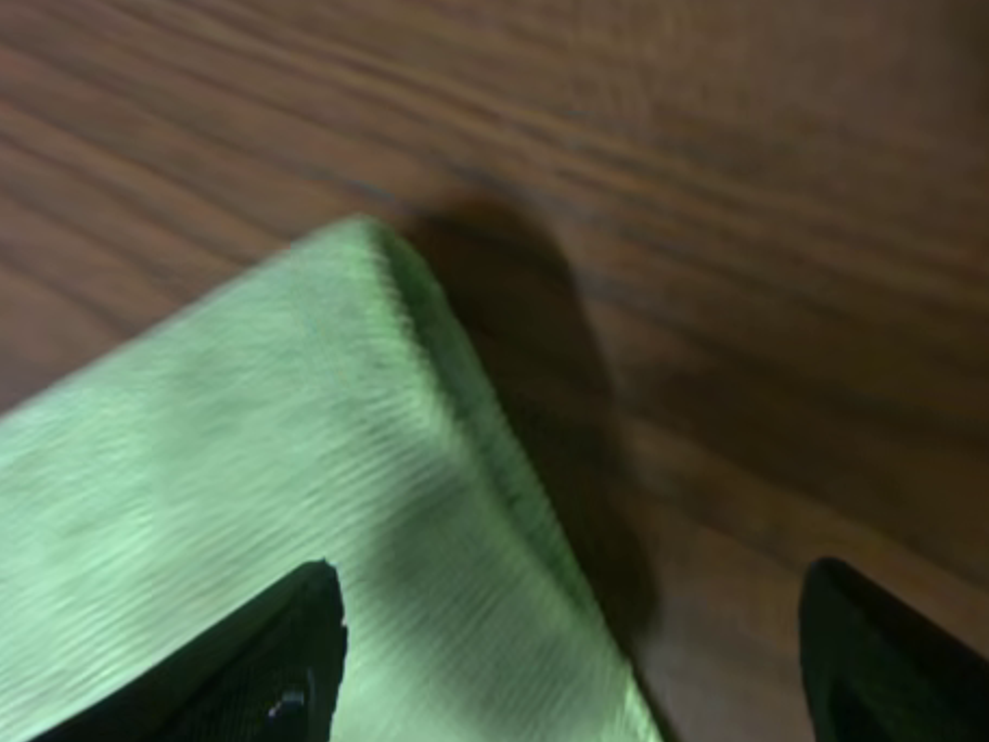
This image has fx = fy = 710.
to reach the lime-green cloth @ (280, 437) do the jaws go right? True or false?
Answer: False
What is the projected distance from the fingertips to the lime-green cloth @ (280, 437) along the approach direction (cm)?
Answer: Around 3.8 centimetres
